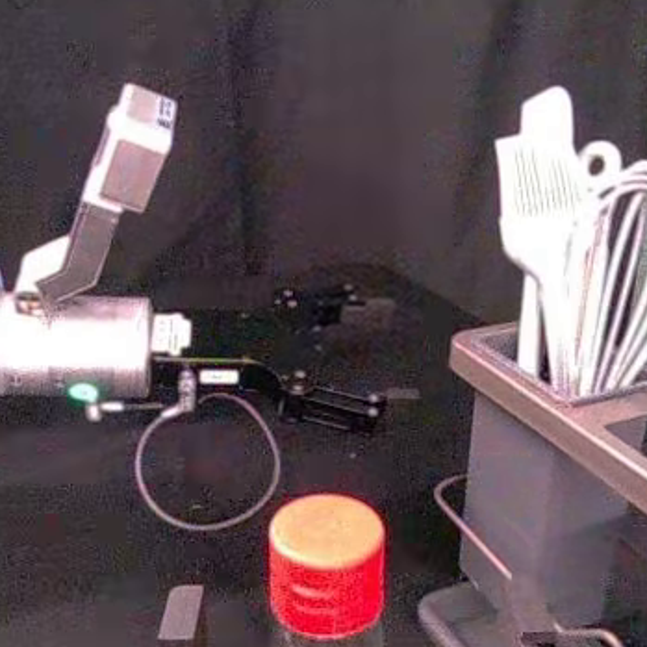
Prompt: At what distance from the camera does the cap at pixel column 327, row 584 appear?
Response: ~17.0 centimeters.

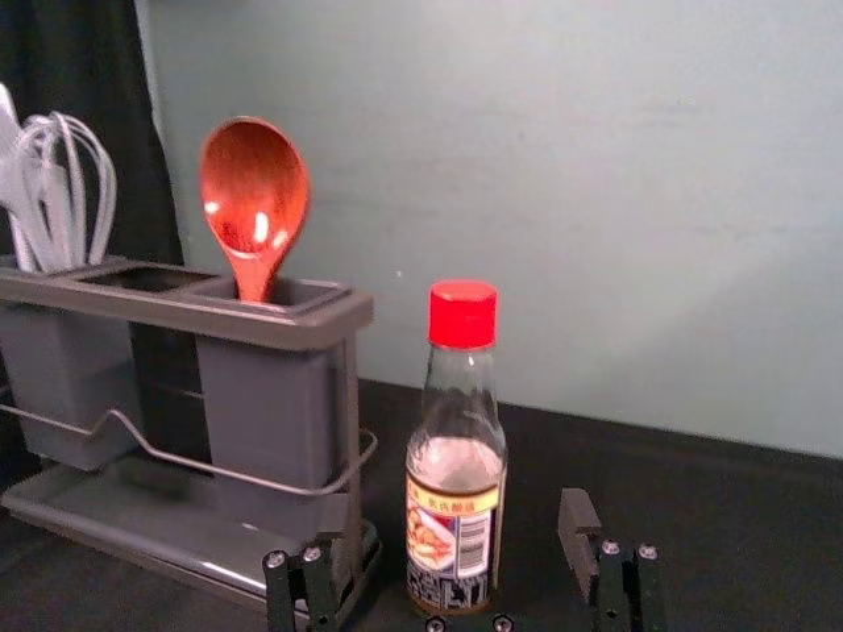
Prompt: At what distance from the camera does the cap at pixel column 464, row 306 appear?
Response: ~20.2 centimeters.

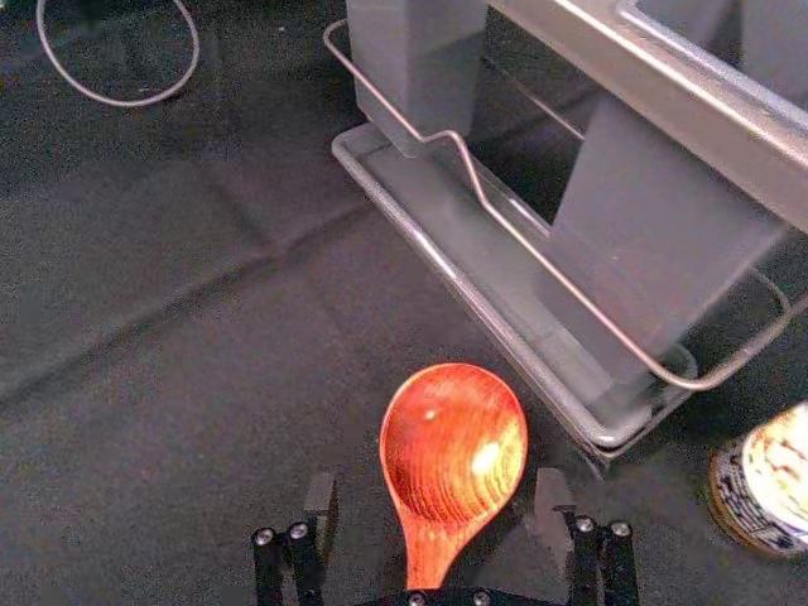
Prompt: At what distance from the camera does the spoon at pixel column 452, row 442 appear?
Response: ~21.2 centimeters.

